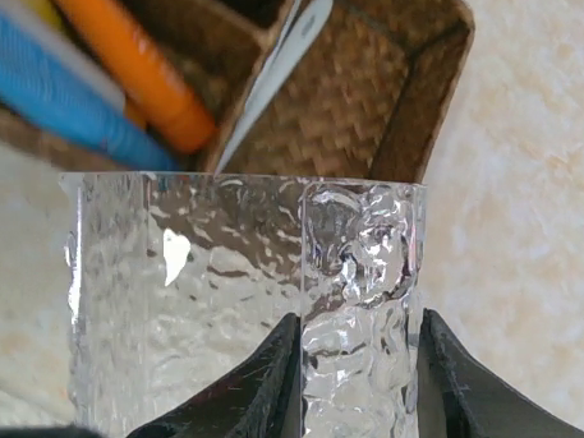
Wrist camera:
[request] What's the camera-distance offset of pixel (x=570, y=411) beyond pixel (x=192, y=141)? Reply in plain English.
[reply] Roughly 12.5 cm farther from the camera.
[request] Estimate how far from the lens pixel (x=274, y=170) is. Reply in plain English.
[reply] About 36.9 cm.
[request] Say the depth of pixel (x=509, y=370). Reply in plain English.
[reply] About 42.8 cm.
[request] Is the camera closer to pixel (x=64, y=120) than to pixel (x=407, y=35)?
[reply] Yes.
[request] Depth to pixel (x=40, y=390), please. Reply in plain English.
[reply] Its depth is about 31.7 cm.
